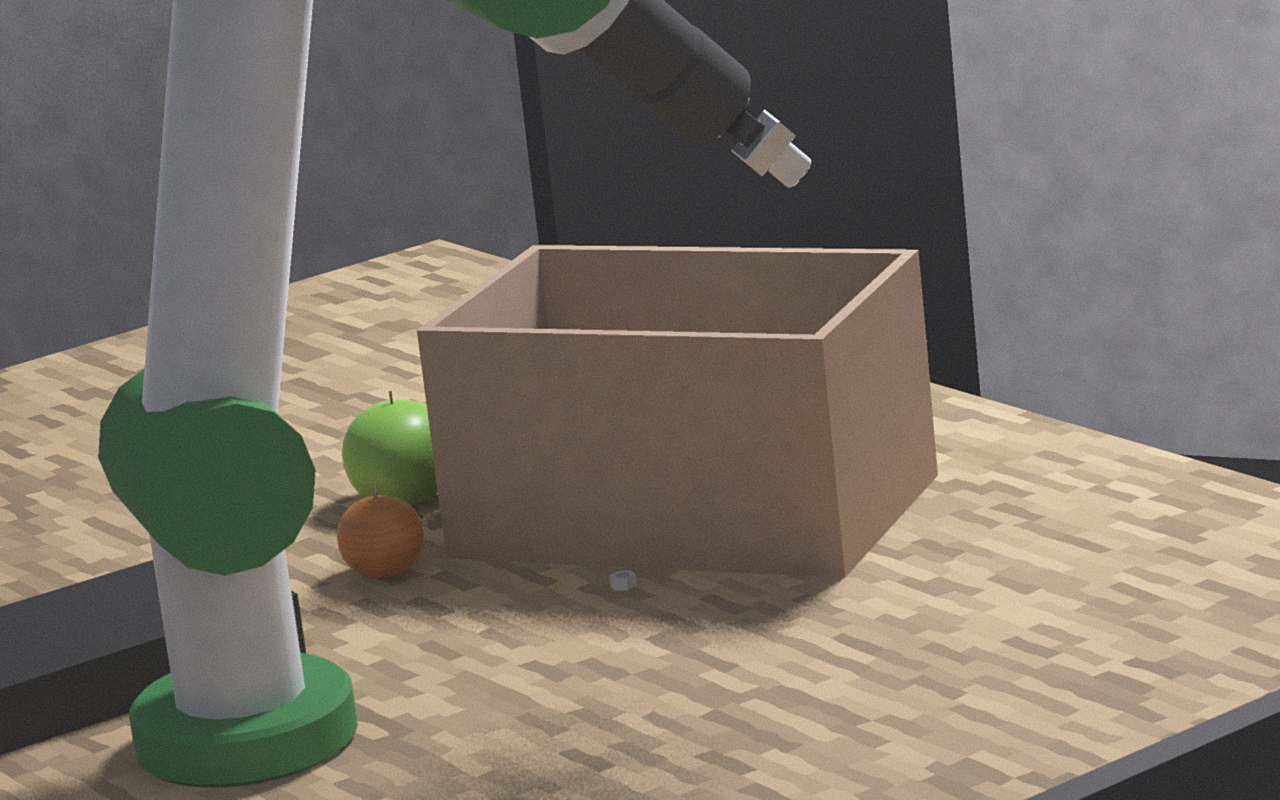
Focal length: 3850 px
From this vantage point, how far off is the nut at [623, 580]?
8.6 ft
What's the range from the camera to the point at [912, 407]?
8.9 ft
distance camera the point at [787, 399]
8.4 ft
